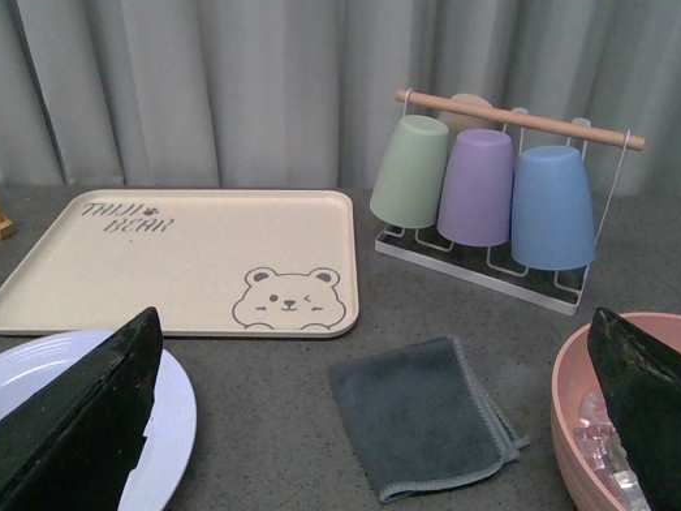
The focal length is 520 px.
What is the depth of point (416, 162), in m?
0.537
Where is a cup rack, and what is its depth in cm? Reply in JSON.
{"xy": [491, 269], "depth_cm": 58.6}
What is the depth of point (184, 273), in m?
0.591
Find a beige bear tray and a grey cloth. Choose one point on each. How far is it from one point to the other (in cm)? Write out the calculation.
Beige bear tray: pixel (231, 262), depth: about 60.7 cm
Grey cloth: pixel (427, 432), depth: about 40.5 cm
Offset across the image: about 21.9 cm
Depth offset = 60.7 - 40.5 = 20.2 cm
Distance = sqrt(offset across the image^2 + depth offset^2) = sqrt(21.9^2 + 20.2^2) = 29.8 cm
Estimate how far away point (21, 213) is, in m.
0.706
